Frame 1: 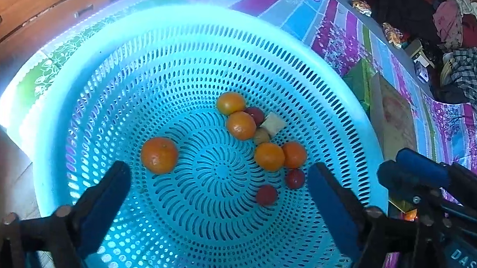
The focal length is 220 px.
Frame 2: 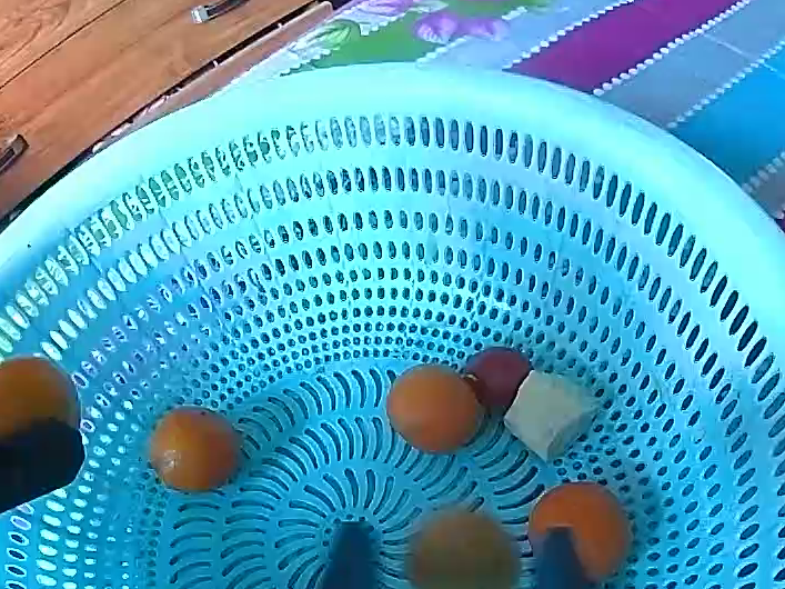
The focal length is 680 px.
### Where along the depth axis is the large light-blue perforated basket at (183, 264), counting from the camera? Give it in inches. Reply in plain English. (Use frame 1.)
About 6.9 inches from the camera.

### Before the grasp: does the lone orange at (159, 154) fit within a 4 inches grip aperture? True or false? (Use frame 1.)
true

